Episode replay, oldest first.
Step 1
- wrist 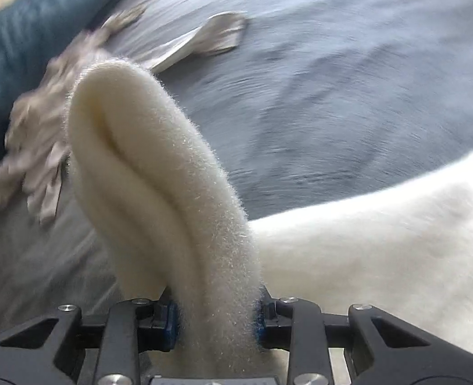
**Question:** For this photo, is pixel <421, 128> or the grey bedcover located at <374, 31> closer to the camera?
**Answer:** pixel <421, 128>

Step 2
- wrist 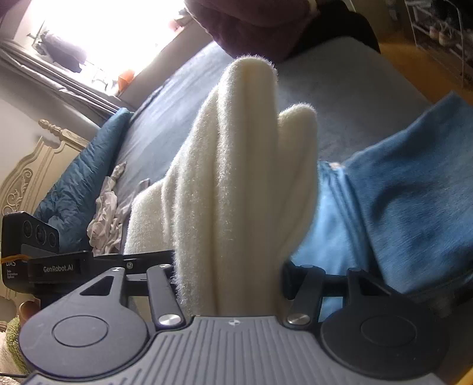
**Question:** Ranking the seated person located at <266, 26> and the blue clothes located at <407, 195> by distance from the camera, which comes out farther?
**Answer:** seated person

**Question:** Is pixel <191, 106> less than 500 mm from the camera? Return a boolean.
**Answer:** false

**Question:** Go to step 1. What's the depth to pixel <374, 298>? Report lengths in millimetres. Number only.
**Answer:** 197

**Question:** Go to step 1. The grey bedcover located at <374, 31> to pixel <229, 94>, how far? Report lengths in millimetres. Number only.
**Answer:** 240

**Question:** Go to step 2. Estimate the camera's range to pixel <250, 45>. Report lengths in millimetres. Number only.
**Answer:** 635

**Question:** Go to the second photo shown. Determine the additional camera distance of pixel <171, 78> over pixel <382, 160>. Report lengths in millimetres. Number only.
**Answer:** 1097

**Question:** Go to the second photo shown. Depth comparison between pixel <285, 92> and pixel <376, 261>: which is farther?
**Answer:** pixel <285, 92>

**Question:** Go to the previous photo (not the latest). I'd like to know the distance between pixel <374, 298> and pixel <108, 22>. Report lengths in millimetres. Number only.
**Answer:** 958

